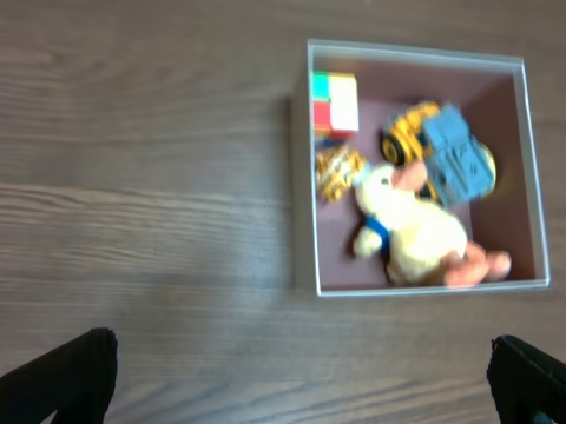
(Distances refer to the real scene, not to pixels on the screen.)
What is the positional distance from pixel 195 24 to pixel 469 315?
39.6 centimetres

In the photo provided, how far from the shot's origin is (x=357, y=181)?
0.350 m

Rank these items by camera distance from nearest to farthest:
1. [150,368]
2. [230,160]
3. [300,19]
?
[150,368]
[230,160]
[300,19]

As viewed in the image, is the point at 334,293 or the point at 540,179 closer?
the point at 334,293

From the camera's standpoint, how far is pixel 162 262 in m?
0.341

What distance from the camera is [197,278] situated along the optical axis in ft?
1.124

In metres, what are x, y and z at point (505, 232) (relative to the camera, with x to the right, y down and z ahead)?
(0.203, 0.019, 0.336)

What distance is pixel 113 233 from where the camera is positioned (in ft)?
1.112

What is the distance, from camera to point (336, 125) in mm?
326

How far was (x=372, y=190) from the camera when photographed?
0.336 metres

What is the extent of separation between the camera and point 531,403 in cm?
7.6

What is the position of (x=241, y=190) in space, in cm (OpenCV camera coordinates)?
(-3.8, -2.0, 36.0)

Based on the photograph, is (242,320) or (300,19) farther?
(300,19)

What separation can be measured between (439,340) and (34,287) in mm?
364

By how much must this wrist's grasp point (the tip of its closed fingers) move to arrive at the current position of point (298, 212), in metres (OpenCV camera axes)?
(0.009, -0.034, 0.235)

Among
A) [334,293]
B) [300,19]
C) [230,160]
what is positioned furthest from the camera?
[300,19]

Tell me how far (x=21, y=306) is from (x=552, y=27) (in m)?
0.628

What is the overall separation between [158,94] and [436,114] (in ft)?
0.830

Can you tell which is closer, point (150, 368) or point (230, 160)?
point (150, 368)

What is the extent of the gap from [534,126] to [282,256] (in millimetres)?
325

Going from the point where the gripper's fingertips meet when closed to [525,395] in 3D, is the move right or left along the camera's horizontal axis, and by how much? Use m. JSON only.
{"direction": "right", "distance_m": 0.047}

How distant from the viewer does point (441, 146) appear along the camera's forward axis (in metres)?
0.320

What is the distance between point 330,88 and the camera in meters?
0.330

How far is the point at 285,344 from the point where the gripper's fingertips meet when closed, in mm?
263

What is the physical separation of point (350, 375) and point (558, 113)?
378 mm

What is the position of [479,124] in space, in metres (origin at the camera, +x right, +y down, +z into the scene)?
(0.198, -0.089, 0.375)

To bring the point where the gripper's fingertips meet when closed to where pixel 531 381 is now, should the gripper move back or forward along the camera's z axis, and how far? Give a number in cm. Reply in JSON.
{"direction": "back", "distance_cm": 1.9}
